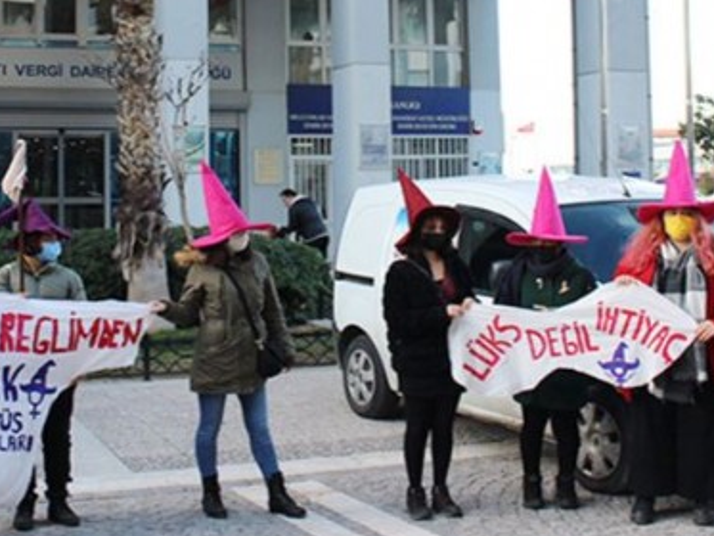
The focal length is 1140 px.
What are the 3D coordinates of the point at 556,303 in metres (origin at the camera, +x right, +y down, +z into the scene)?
(1.23, 0.22, 7.06)

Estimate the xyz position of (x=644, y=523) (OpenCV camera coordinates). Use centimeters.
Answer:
(168, 149, 672)

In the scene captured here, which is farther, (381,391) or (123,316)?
(381,391)

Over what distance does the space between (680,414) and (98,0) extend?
2102 centimetres

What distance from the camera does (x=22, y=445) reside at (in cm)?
655

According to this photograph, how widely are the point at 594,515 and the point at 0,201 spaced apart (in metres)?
19.6

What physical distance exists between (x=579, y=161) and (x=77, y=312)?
64.3ft

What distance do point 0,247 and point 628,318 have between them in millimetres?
10674

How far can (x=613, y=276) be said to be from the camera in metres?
7.59

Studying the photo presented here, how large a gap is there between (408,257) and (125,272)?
30.1ft

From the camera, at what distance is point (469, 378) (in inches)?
278

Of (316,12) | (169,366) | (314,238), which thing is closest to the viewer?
(169,366)

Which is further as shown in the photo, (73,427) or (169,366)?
(169,366)

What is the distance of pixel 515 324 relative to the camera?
7.06 metres

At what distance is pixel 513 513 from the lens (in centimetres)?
702

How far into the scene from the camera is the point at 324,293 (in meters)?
16.1

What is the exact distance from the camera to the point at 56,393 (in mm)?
6725

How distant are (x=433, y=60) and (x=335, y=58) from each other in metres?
7.66

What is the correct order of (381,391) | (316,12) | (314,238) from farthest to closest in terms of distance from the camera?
(316,12)
(314,238)
(381,391)

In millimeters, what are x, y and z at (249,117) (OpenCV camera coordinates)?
(-2449, -3433, 25862)

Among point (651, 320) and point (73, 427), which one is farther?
point (73, 427)

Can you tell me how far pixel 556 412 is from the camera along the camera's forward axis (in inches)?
276

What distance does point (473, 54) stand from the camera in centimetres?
2843
